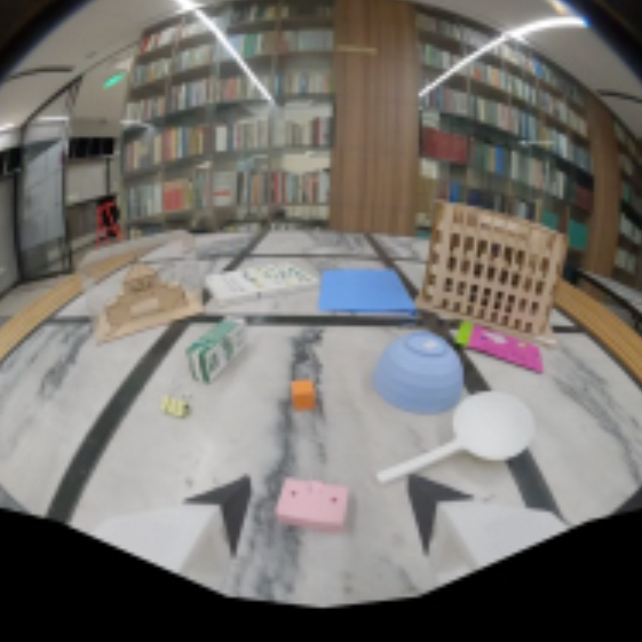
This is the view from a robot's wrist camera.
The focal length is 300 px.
the spot at 276,461 depth from viewpoint = 0.31 metres
farther object (the toppled milk carton at 214,348 | the pink eraser at 310,502) = the toppled milk carton
the spot at 396,386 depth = 0.40 metres
the spot at 276,365 camera depth = 0.49 metres
